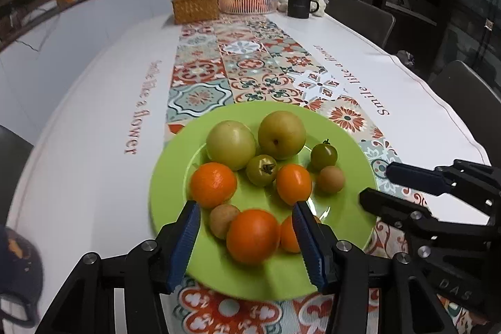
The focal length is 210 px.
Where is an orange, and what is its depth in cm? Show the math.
Location: (213, 185)
Edges: (196, 170), (228, 199)
Apparent size = sqrt((228 - 196)^2 + (199 - 170)^2) = 43 px
True size: about 3.5 cm
Depth = focal length * true size / apparent size = 210 * 3.5 / 43 = 17.1 cm
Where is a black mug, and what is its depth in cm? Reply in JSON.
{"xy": [299, 2], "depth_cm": 59.8}
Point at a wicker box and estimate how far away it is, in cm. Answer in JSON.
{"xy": [193, 6], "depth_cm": 56.7}
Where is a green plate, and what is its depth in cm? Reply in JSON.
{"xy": [280, 279], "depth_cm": 13.3}
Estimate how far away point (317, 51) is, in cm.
42.8
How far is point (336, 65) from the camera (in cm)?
38.4
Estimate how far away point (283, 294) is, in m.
0.123
